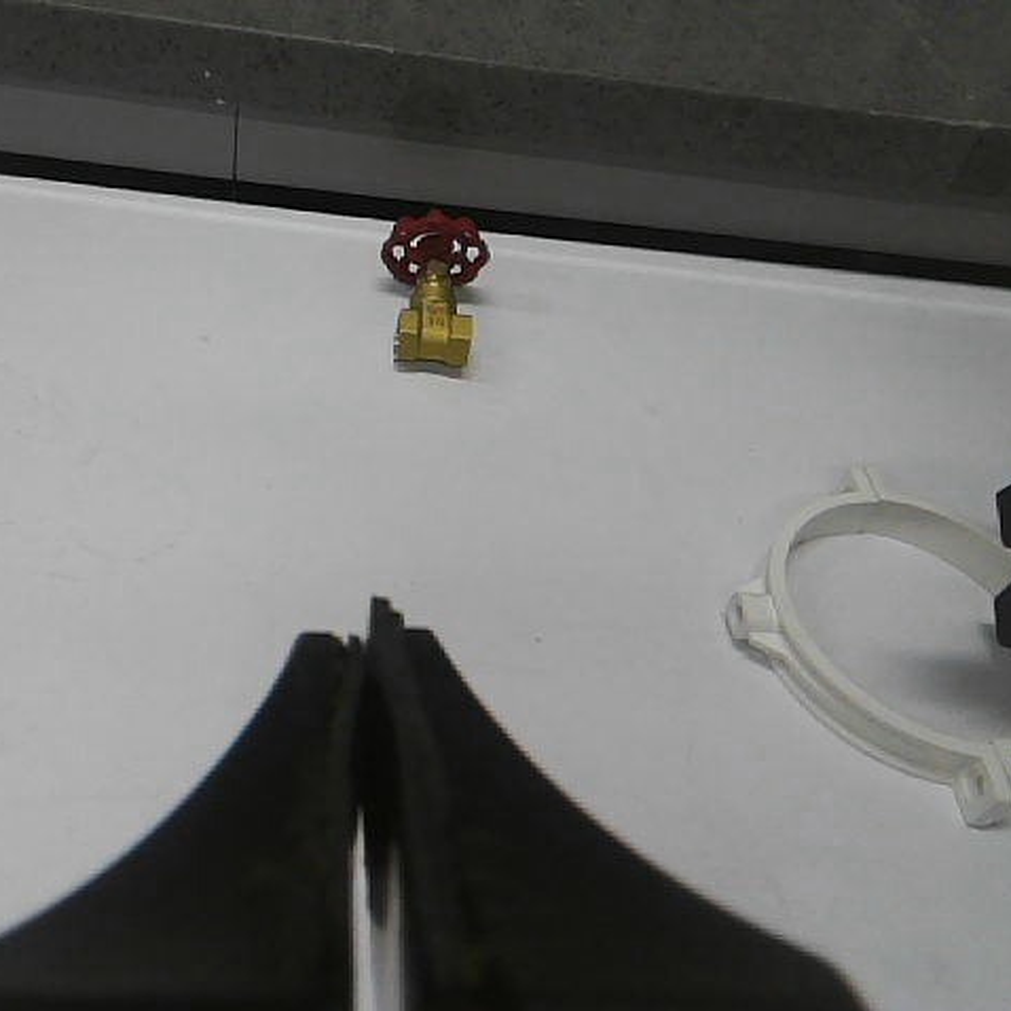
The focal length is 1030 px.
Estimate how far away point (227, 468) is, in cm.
43.3
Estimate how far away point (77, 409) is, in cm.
44.8
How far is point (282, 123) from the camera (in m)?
0.54
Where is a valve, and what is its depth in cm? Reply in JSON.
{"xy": [436, 252], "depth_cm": 50.8}
